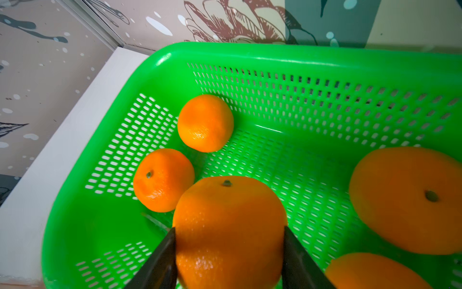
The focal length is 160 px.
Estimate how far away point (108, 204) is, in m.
0.213
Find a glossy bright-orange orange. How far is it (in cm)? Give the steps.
Location: (230, 217)
Opposite edges: (175, 232), (284, 232)
Size in the image = 284 - 175 = 109 px
Actual size ≈ 5.6 cm
Depth = focal length * actual size / size in the image = 160 * 5.6 / 109 = 8.2 cm
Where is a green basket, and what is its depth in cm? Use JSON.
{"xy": [321, 105], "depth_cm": 15.9}
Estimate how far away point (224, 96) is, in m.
0.224
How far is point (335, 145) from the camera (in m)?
0.181
